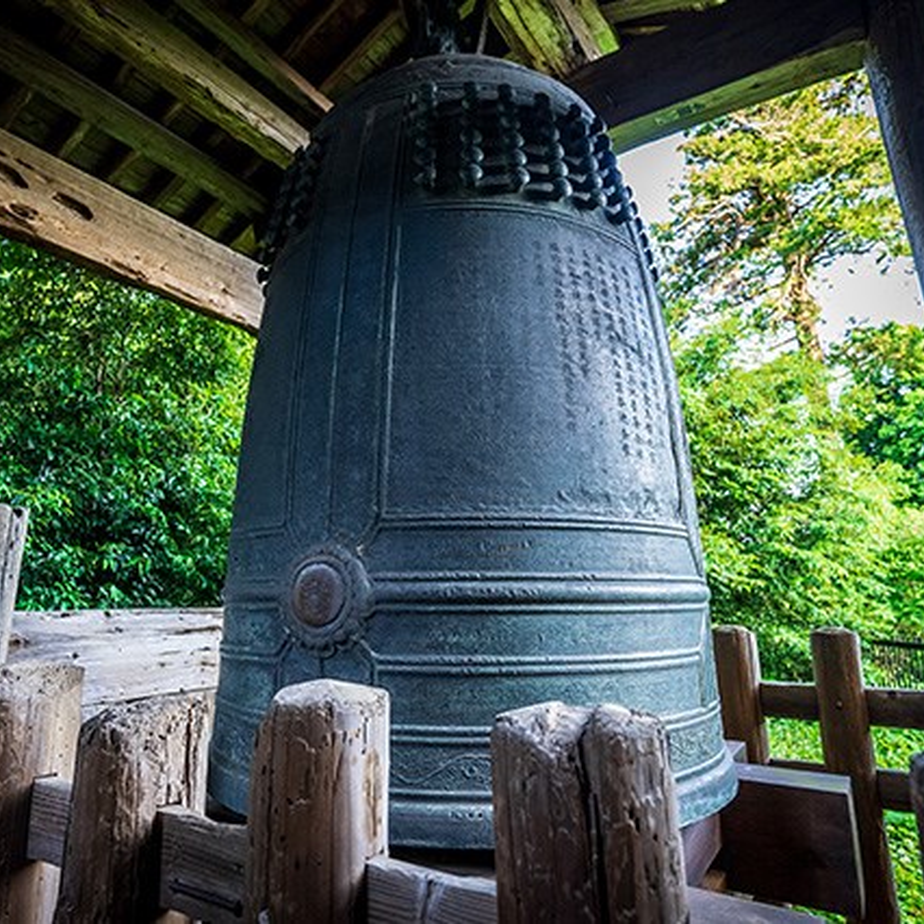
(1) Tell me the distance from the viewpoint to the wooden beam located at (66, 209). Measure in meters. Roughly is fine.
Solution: 2.4 m
